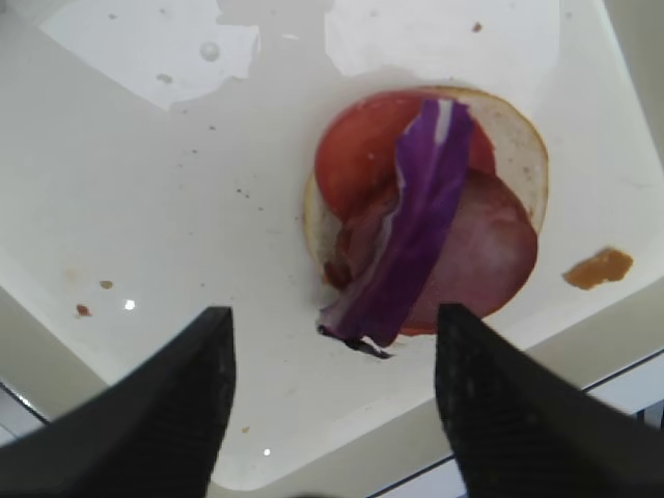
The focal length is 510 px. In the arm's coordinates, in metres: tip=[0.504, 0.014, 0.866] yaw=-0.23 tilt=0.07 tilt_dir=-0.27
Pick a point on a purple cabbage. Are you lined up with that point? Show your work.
Purple cabbage: pixel (371, 308)
Going straight down, the gripper lands at: (322, 245)
Gap right in the picture ≈ 0.015 m
Gap up in the picture ≈ -0.016 m
Picture right, in the arm's axes = (cos(yaw), sin(yaw)) = (cos(-0.23), sin(-0.23)) = (0.974, -0.228)
Picture up, in the arm's axes = (-sin(yaw), cos(yaw)) = (0.228, 0.974)
Move = gap right * picture right + gap up * picture up = 0.015 * (0.974, -0.228) + (-0.016) * (0.228, 0.974) = (0.011, -0.019) m
Target = tip + move = (0.504, 0.014) + (0.011, -0.019) = (0.515, -0.005) m
Length of the move = sqrt(0.011^2 + (-0.019)^2) = 0.022 m
Lined up (within 0.02 m)? 0.022 >= 0.02, so no
